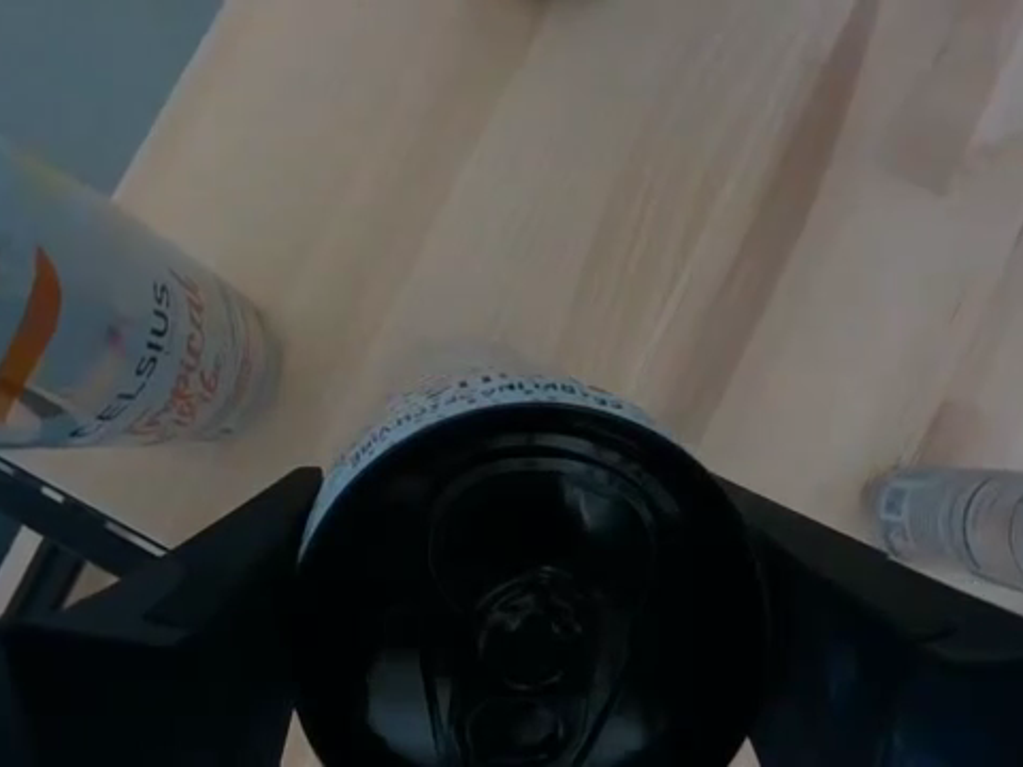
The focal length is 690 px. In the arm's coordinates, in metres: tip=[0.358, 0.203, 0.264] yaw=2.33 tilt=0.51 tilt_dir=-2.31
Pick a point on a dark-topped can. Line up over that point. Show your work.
Dark-topped can: pixel (523, 574)
Spot straight below the gripper: (522, 510)
Offset right in the picture ≈ -0.002 m
Offset up in the picture ≈ -0.006 m
Picture right, in the arm's axes = (cos(yaw), sin(yaw)) = (cos(2.33), sin(2.33)) = (-0.688, 0.725)
Picture up, in the arm's axes = (-sin(yaw), cos(yaw)) = (-0.725, -0.688)
Move = offset right * picture right + offset up * picture up = -0.002 * (-0.688, 0.725) + (-0.006) * (-0.725, -0.688) = (0.006, 0.003) m
Target = tip + move = (0.358, 0.203) + (0.006, 0.003) = (0.364, 0.206) m
Distance to move = sqrt(0.006^2 + 0.003^2) = 0.007 m
Lined up to begin with (within 0.02 m)? 0.007 < 0.02, so yes
